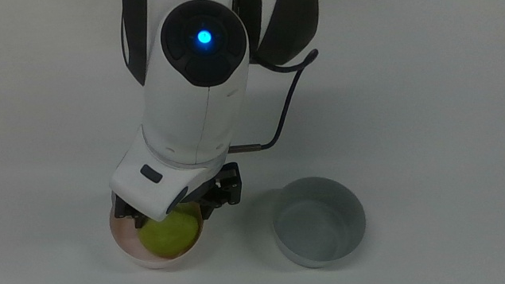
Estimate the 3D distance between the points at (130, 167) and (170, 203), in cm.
5.1
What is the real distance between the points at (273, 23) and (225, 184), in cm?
22.0
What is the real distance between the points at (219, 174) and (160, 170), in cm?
13.8
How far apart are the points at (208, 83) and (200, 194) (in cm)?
20.8
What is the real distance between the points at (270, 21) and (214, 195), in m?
0.26
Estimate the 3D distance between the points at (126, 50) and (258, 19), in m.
0.12
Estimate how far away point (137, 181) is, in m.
0.67
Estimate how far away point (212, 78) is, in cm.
55.3
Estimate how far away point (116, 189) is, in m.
0.67
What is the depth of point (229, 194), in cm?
81.3
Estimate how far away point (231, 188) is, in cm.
80.1
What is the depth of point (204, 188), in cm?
73.8
